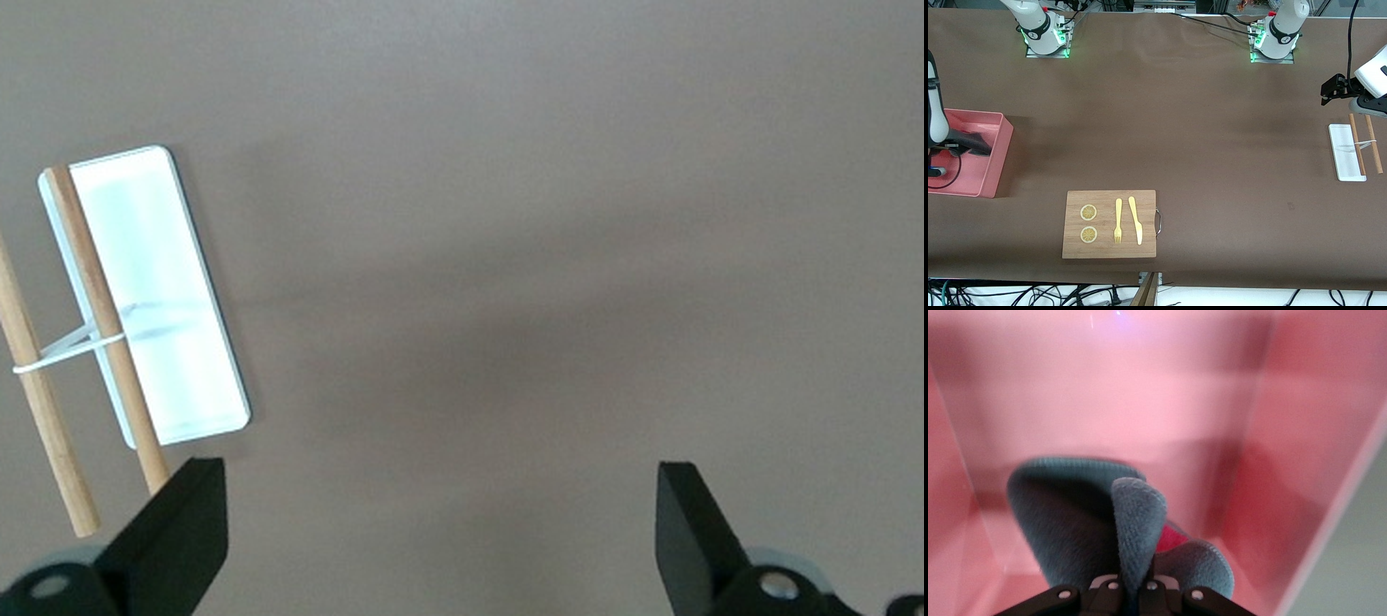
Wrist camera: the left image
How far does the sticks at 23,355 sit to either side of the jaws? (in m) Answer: My estimate is 0.284 m left.
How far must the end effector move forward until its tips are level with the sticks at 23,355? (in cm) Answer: About 28.7 cm, forward only.
